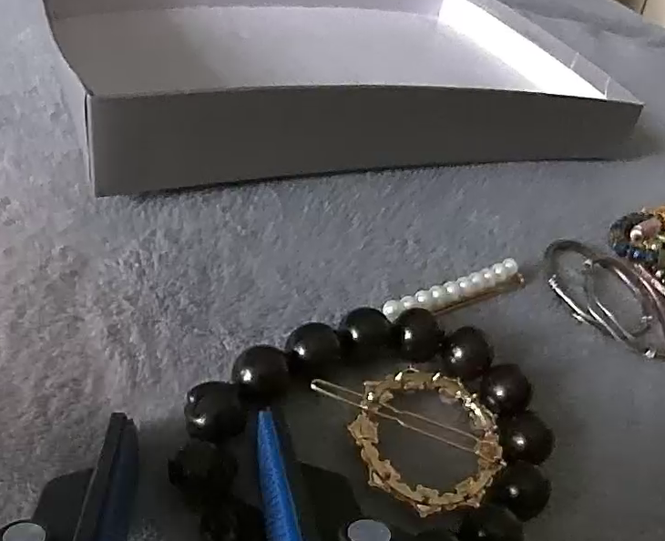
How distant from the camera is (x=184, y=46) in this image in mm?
262

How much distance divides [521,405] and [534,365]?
2.4cm

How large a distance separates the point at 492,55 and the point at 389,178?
211mm

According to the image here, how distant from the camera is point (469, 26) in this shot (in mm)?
376

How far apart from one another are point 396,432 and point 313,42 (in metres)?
0.236

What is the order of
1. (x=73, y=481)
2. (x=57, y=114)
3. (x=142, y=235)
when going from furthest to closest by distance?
(x=57, y=114)
(x=142, y=235)
(x=73, y=481)

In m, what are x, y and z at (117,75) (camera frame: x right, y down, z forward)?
(-0.092, -0.089, 0.228)

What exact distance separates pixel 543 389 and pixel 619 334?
49mm

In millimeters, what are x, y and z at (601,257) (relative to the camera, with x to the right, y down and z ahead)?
(111, -6, 210)

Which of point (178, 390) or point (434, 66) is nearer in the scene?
point (178, 390)

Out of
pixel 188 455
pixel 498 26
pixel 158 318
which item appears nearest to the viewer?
pixel 188 455

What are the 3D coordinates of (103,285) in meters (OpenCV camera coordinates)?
(-0.061, 0.004, 0.141)

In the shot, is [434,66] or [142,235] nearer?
[142,235]

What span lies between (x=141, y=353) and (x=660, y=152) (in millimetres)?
360

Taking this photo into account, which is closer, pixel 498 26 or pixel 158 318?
pixel 158 318

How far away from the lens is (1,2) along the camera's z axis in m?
0.283

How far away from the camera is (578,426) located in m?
0.146

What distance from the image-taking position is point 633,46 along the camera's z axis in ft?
1.941

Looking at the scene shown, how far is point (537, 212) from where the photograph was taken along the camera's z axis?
0.223 meters

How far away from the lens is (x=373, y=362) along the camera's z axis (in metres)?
0.144

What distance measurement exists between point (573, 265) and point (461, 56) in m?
0.191

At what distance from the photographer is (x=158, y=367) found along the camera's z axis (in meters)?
0.127

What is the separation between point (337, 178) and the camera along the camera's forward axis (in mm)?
202
